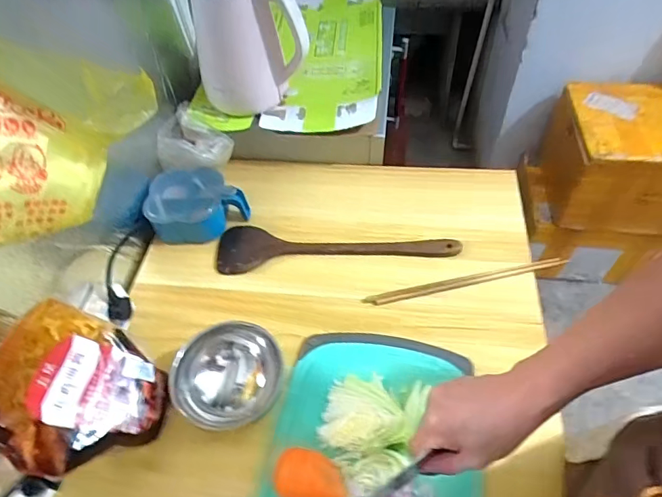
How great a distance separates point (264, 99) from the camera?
82.0 centimetres

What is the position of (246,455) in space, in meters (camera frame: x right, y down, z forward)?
(-0.099, 0.240, 0.534)

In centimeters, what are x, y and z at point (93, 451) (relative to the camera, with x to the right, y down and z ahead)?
(-25.6, 21.9, 49.5)

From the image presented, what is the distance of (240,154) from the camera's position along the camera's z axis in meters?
0.857

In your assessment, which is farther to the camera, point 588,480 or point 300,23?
point 300,23

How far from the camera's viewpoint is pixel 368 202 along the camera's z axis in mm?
786

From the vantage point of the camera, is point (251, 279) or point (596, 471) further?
point (251, 279)

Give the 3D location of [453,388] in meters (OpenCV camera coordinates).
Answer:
(0.111, 0.126, 0.414)

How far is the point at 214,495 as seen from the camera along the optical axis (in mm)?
519

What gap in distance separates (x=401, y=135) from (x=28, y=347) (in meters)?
1.032

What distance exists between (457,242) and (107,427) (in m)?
0.535

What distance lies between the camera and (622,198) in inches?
47.45

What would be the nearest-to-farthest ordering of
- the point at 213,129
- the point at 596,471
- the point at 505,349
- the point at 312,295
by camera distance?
the point at 596,471
the point at 505,349
the point at 312,295
the point at 213,129

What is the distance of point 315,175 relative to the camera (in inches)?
33.01

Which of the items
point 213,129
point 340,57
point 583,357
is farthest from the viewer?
point 340,57

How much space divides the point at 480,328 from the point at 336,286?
21.2 centimetres

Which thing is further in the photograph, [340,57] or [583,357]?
[340,57]

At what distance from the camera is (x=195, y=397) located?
53.2cm

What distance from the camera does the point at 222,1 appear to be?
0.687m

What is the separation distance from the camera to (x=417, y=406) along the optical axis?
551 millimetres

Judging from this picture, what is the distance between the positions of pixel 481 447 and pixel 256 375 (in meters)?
0.265

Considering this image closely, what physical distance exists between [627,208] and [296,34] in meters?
1.018

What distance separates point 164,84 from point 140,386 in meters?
0.515
